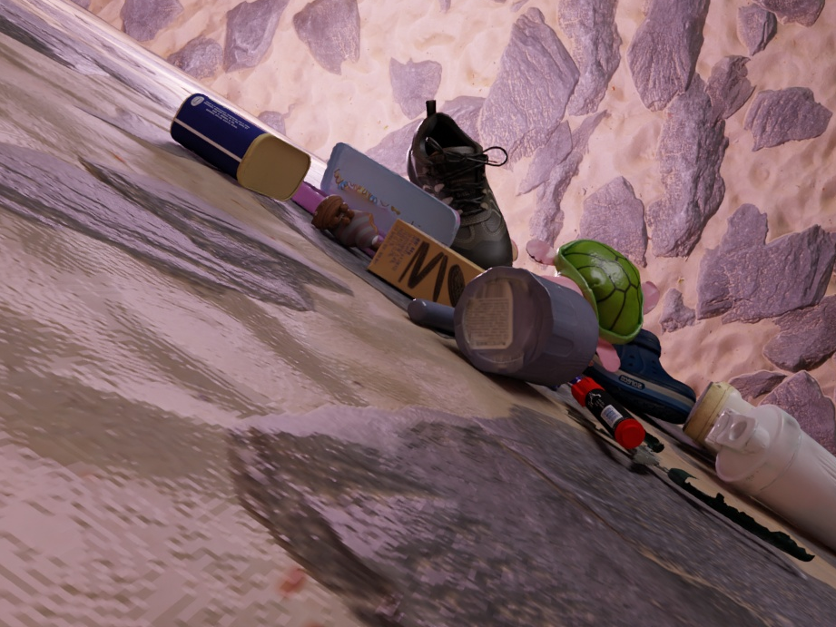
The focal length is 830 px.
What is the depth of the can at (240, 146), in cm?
82.1
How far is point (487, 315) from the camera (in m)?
0.734
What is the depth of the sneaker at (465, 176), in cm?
96.4
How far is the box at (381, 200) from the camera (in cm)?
93.6
